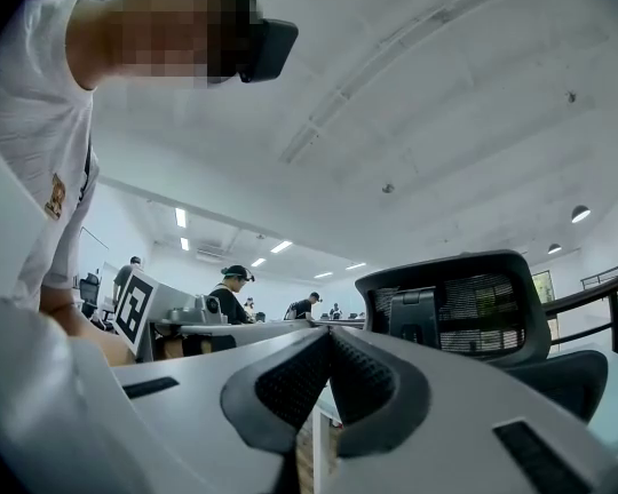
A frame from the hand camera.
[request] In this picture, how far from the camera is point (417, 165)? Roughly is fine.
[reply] It's about 3.53 m away.
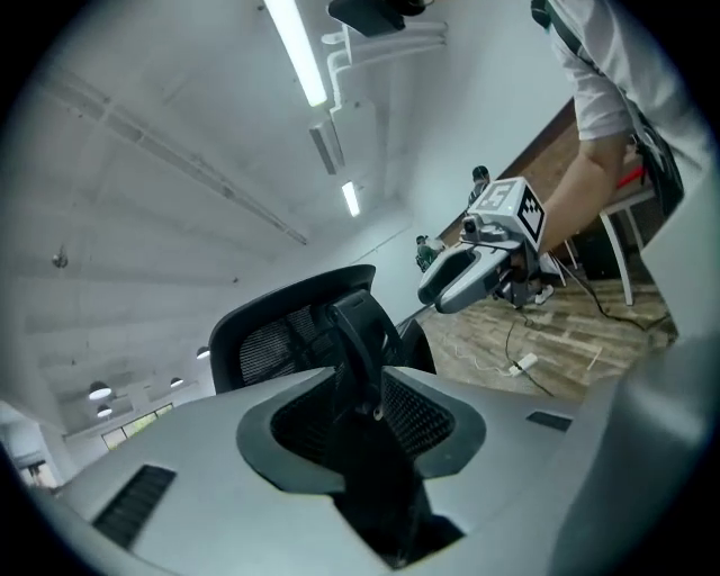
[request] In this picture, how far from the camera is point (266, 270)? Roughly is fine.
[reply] It's about 6.08 m away.
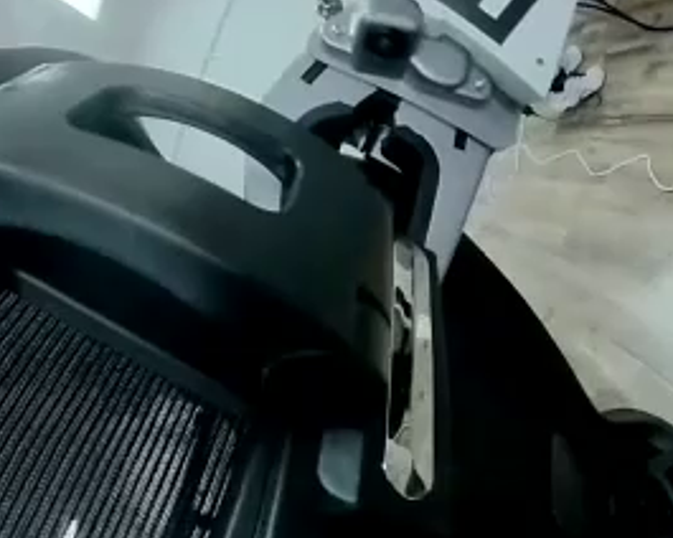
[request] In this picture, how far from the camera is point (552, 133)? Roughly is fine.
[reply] It's about 2.77 m away.
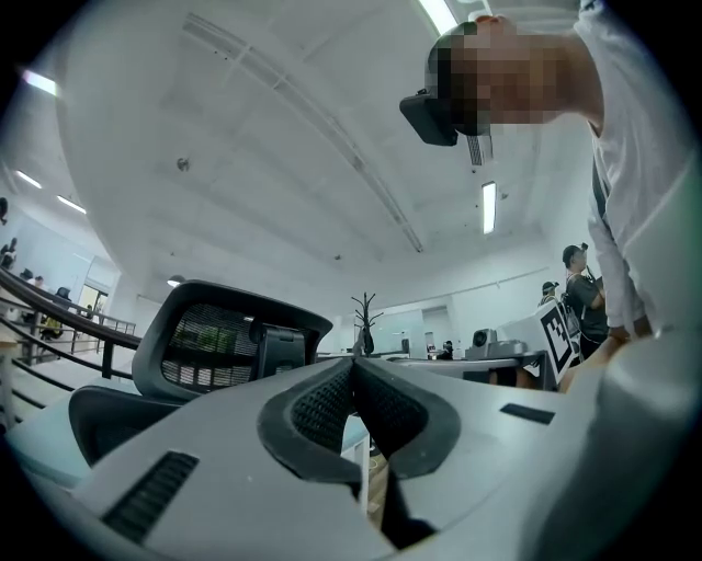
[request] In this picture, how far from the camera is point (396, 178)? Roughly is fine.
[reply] It's about 3.20 m away.
